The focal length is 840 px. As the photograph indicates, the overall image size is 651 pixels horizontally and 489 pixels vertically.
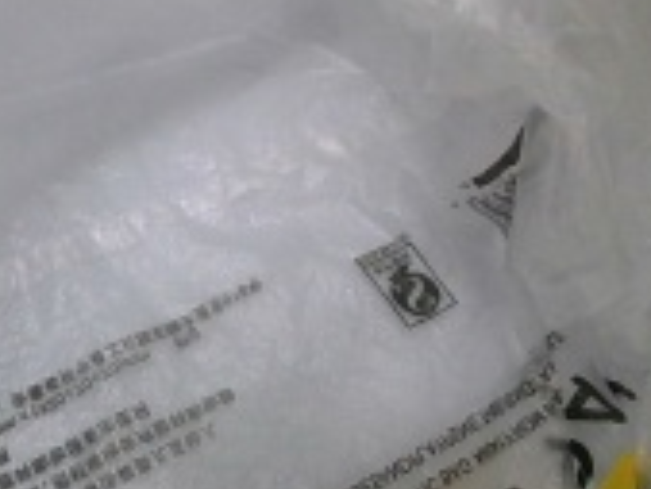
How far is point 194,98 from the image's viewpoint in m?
0.213

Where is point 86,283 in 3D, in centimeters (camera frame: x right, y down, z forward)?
(-5.4, 0.9, 18.4)

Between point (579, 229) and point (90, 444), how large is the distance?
126 millimetres

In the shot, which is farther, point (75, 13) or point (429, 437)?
point (75, 13)

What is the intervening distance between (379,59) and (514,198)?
5.0 centimetres

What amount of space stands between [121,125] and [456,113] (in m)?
0.084

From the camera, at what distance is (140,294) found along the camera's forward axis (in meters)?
0.185

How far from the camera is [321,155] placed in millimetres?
211

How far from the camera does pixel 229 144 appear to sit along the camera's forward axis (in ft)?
0.683

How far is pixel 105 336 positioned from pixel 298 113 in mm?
77

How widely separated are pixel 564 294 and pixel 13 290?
0.127m

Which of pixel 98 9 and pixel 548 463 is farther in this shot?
pixel 98 9

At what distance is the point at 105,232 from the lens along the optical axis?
0.191 m

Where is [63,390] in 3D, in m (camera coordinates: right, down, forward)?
(-0.055, 0.031, 0.170)

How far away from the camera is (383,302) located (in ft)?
0.638

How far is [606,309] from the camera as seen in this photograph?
0.204 metres

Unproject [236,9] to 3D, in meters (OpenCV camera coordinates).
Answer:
(-0.024, -0.062, 0.224)

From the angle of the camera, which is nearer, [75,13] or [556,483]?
[556,483]

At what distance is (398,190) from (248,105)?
44 millimetres

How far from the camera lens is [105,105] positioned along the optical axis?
20.7 cm

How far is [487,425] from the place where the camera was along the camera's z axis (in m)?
0.184
